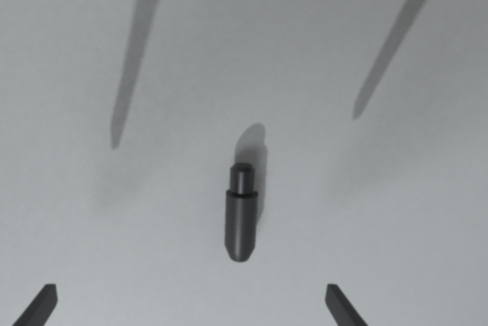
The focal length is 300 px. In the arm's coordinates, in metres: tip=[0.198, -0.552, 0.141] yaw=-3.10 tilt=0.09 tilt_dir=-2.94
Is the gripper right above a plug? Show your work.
Plug: pixel (240, 212)
Spot straight below the gripper: (187, 239)
Gap right in the picture ≈ 0.024 m
Gap up in the picture ≈ 0.022 m
Picture right, in the arm's axes = (cos(yaw), sin(yaw)) = (cos(-3.10), sin(-3.10)) = (-0.999, -0.042)
Picture up, in the arm's axes = (-sin(yaw), cos(yaw)) = (0.042, -0.999)
Move = gap right × picture right + gap up × picture up = 0.024 × (-0.999, -0.042) + 0.022 × (0.042, -0.999) = (-0.023, -0.023) m
Goal = tip + move = (0.198, -0.552) + (-0.023, -0.023) = (0.175, -0.575) m
Distance to move = √((-0.023)² + (-0.023)²) = 0.033 m
Lined up (within 0.02 m)? 0.033 ≥ 0.02, so no
